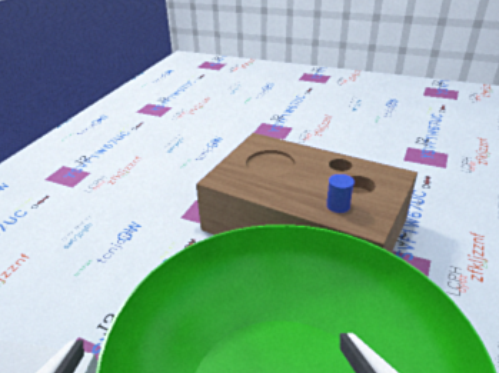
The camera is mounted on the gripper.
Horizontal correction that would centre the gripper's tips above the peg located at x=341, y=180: 22.6 centimetres
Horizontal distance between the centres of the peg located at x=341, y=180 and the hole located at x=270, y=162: 8.8 centimetres
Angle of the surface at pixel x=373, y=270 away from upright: 17°
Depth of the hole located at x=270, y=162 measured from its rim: 0.4 centimetres
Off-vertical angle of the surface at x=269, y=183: 86°
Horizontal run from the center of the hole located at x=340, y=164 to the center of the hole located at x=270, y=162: 6.6 centimetres
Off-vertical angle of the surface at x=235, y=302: 56°
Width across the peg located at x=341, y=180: 1.9 centimetres
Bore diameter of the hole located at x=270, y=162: 4.8 centimetres
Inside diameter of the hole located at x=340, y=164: 2.2 centimetres
